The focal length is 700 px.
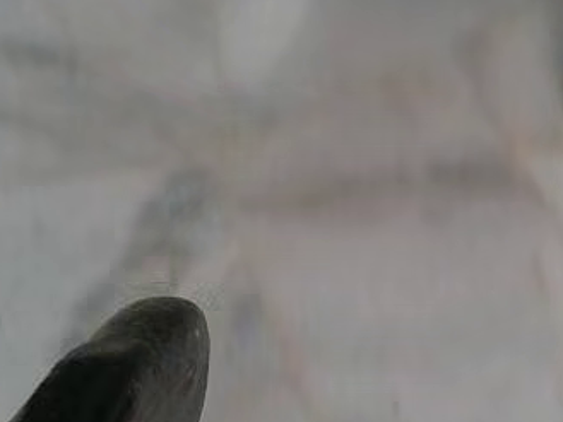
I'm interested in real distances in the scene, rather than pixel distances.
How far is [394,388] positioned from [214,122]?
0.348 meters

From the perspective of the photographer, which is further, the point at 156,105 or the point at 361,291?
the point at 156,105

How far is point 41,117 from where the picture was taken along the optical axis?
822mm

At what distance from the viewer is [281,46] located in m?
0.816

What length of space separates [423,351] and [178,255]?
0.871 feet

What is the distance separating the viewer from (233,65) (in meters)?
0.810

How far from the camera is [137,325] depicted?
0.085 m

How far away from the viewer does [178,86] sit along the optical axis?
2.646 ft

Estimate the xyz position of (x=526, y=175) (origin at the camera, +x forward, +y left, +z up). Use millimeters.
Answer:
(700, -248, 37)

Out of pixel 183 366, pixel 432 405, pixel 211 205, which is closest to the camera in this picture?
pixel 183 366

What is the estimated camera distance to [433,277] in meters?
0.669

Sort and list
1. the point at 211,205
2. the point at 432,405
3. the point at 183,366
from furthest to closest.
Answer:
1. the point at 211,205
2. the point at 432,405
3. the point at 183,366

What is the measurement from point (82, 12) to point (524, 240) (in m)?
0.566

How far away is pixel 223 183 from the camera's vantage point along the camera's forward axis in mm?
746

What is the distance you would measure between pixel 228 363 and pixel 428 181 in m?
0.272

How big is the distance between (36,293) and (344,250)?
0.324m

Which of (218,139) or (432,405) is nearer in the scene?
(432,405)

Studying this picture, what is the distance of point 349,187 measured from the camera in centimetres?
72.2

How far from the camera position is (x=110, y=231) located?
0.748 m

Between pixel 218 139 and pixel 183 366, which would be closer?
pixel 183 366

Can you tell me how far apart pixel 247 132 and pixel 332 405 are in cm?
30.9

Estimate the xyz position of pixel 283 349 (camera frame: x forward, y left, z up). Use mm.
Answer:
(667, -1, -134)

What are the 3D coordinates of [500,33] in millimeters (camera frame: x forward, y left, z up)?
(798, -249, 202)
